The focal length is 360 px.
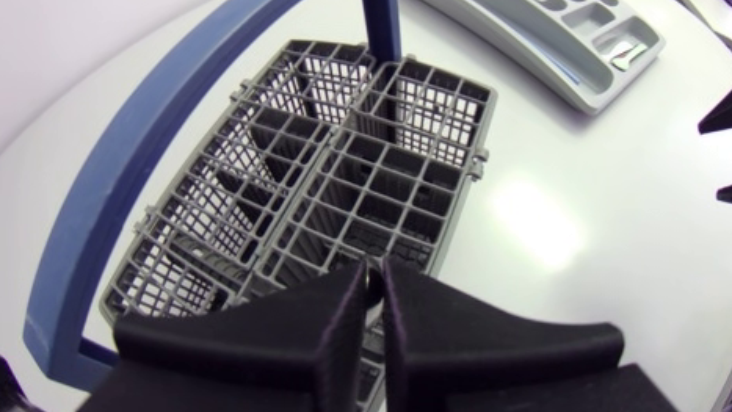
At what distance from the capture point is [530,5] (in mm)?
361

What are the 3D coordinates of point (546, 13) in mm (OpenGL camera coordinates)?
(222, 234, -349)

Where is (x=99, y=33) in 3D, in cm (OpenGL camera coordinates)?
(-45.9, 27.8, -42.3)

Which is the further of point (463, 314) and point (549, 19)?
point (549, 19)

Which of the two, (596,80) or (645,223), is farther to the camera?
(596,80)

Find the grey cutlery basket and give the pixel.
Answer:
(361, 155)

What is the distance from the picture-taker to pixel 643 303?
23.2 cm

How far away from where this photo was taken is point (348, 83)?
0.705 ft

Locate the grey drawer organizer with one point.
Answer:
(579, 77)

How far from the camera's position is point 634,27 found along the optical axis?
380 mm

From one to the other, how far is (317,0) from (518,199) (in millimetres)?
405

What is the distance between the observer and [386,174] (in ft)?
0.64

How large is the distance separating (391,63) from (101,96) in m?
0.48

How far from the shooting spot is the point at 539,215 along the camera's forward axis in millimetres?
281

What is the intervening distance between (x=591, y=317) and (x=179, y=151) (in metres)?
0.43

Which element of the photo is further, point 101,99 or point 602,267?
point 101,99

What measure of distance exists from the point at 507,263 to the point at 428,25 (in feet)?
1.04

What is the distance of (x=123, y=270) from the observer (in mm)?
160

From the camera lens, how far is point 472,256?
0.888 feet
